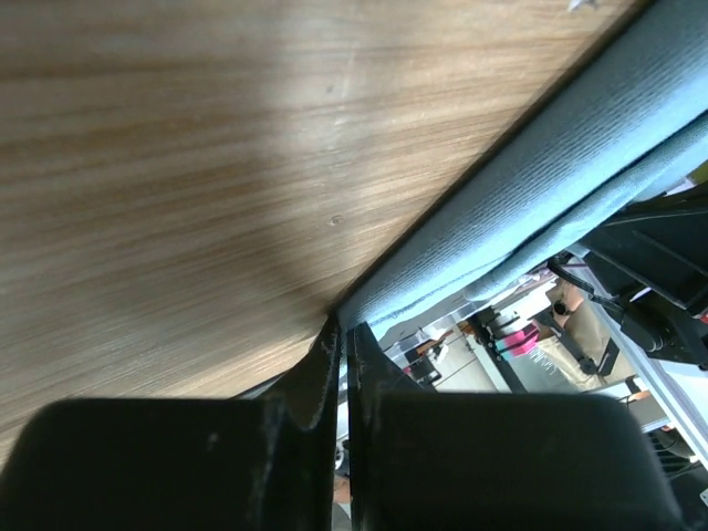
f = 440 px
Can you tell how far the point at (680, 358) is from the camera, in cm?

About 39.6 centimeters from the camera.

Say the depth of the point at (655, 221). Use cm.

Close to 26.1 centimeters.

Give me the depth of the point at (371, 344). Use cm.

Depth: 11.2 centimeters.

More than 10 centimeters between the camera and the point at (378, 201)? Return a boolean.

false

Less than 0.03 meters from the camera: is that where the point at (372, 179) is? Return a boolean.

false

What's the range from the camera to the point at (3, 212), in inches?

Roughly 1.3 inches.

